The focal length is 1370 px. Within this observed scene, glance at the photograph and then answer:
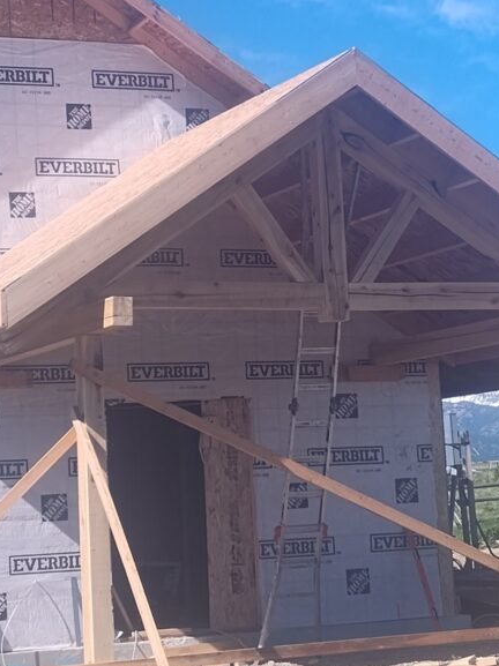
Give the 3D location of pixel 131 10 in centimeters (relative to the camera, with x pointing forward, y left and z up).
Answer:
(1369, 119, 323)

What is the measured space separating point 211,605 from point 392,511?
11.2 ft

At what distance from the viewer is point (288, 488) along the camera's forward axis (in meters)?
13.3

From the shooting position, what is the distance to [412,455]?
46.8 feet

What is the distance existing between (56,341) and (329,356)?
395 centimetres

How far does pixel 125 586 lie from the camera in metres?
15.2

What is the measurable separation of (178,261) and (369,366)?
2282mm

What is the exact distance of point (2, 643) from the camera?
12.5 m

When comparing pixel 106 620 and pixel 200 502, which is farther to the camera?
pixel 200 502

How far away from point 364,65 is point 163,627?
6.91 m

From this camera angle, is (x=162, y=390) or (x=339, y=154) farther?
(x=162, y=390)

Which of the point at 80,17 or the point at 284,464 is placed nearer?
the point at 284,464

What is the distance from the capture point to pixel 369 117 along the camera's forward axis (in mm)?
10906

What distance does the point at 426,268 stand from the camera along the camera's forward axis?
13.2m

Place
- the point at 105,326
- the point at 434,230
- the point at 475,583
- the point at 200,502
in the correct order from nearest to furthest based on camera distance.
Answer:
the point at 105,326 < the point at 434,230 < the point at 200,502 < the point at 475,583

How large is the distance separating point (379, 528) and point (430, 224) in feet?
11.3

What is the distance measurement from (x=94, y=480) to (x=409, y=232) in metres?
4.18

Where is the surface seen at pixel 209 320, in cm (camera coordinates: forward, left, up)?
(1352, 39, 13)

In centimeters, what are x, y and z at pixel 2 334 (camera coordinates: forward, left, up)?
(924, 166, -1)

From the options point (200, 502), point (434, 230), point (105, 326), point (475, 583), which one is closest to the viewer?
point (105, 326)

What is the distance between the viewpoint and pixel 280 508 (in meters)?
13.6

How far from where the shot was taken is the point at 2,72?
43.9ft

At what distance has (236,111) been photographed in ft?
36.3
